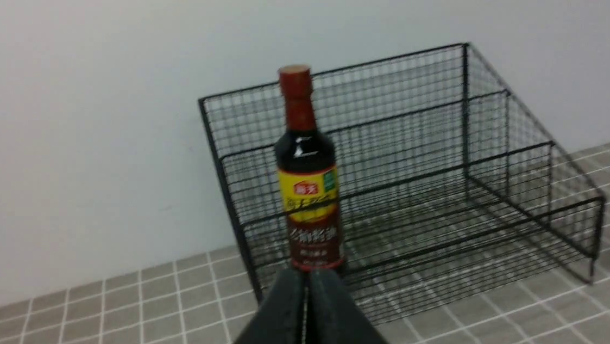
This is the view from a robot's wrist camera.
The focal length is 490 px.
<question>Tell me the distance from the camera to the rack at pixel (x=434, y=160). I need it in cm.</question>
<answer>76.1 cm</answer>
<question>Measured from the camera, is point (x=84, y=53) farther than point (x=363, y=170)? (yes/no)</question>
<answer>no</answer>
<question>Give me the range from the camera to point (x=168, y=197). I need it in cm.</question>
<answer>66.0 cm</answer>
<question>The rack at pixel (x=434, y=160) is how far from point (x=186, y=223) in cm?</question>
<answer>38.5 cm</answer>
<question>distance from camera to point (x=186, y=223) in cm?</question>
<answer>68.4 cm</answer>
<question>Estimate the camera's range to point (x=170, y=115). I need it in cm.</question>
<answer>61.2 cm</answer>
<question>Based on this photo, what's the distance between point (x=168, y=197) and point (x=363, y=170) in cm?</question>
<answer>28.2 cm</answer>
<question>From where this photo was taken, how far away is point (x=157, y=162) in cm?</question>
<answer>63.4 cm</answer>
